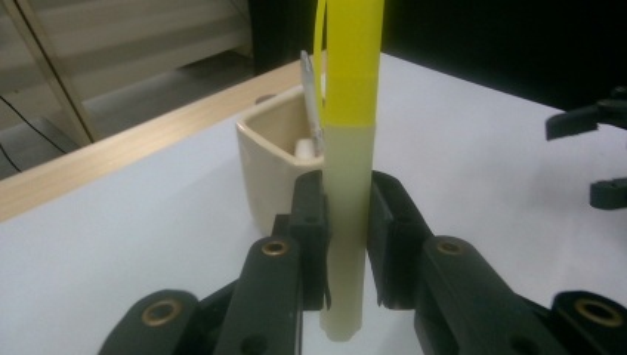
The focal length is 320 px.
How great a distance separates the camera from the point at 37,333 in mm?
219

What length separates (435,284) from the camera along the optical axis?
0.206 ft

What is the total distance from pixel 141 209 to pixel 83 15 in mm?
1263

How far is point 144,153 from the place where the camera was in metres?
0.40

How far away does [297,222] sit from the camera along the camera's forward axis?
7.8 cm

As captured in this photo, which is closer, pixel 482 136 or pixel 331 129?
pixel 331 129

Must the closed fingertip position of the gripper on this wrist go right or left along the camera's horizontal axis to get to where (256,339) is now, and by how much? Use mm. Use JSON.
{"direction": "left", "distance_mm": 18}

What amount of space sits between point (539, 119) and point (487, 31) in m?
0.36

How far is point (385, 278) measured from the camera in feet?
0.26

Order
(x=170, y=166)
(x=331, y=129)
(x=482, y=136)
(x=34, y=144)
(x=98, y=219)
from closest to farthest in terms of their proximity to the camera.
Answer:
(x=331, y=129) → (x=98, y=219) → (x=170, y=166) → (x=482, y=136) → (x=34, y=144)

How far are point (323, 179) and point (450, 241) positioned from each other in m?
0.04

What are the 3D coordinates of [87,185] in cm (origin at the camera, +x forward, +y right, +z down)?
(32.4, -23.0, 0.8)

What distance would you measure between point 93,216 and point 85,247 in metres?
0.04

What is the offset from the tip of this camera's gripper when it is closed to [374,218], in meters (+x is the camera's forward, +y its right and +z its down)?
(-0.024, 0.007, 0.004)

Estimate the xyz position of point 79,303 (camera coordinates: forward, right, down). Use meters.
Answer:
(0.234, -0.173, 0.093)

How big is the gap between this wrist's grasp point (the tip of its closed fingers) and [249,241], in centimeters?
18.6

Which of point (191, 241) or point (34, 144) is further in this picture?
point (34, 144)

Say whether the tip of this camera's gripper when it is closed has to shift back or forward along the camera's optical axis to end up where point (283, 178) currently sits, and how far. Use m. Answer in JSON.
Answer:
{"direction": "forward", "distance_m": 0.089}

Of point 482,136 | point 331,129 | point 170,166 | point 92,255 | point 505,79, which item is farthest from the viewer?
point 505,79

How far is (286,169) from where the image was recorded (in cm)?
19.6

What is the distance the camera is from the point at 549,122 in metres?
0.30

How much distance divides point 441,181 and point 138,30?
1.46 meters

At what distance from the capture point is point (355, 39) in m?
0.08

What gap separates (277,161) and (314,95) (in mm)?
80

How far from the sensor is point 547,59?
664mm

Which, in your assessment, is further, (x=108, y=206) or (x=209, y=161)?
(x=209, y=161)

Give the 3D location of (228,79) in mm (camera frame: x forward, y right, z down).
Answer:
(1985, -530, -611)
